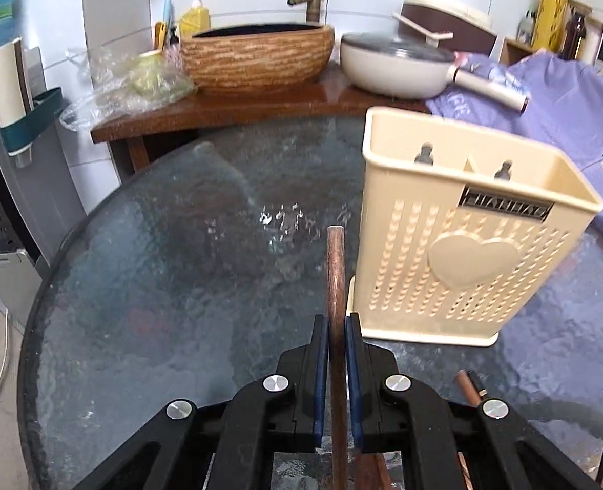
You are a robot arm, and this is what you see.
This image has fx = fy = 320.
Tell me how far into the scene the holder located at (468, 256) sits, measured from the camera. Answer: 15.7 cm
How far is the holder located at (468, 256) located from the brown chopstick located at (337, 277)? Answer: 8.3 cm
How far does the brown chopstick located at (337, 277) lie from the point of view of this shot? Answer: 12.7 cm
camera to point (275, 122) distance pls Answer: 53.6 cm
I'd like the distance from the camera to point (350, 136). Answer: 50.2 cm
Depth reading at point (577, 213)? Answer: 11.8 cm
